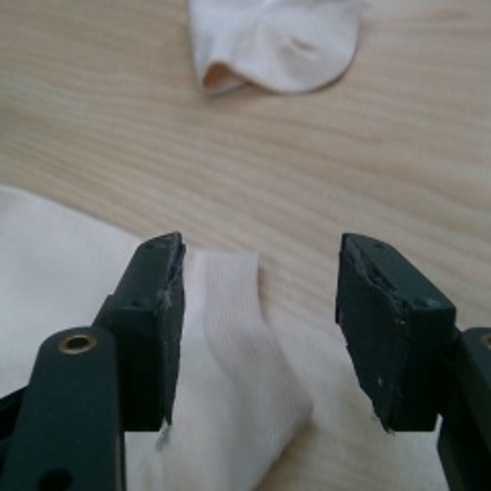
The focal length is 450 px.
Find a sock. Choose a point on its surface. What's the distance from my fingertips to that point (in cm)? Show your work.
Where the fingertips would meet: pixel (261, 271), depth ≈ 11.2 cm
Sock: pixel (271, 43), depth ≈ 21.2 cm
Ahead = object depth - fingertip depth = 21.2 - 11.2 = 10.0 cm
Right of the fingertips ≈ 1.3 cm
Down from the fingertips ≈ -10.3 cm
Distance = √(ahead² + right² + down²) = √(10.0² + 1.3² + (-10.3)²) = 14.4 cm
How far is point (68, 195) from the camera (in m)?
0.203
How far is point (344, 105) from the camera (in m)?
0.196
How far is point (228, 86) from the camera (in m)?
0.217
